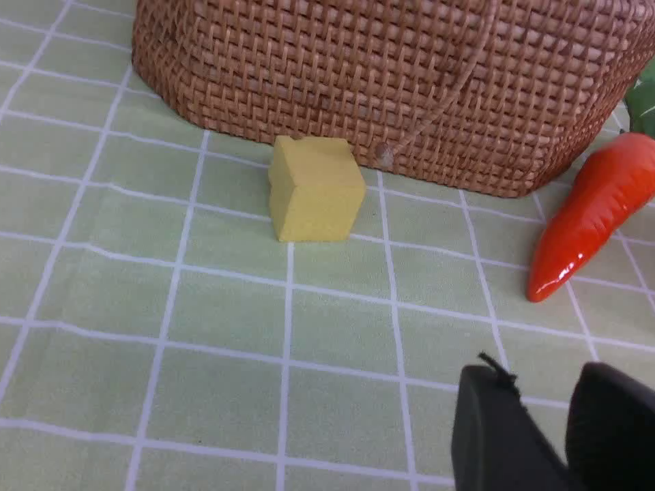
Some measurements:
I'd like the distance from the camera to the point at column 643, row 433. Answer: Around 0.096 metres
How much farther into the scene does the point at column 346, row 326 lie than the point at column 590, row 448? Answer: Around 0.148 metres
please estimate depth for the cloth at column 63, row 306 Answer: Around 0.224 metres
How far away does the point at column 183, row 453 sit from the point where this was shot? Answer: Around 0.200 metres
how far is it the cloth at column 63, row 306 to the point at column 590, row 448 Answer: Around 0.184 metres
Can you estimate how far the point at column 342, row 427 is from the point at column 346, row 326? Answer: Around 0.047 metres
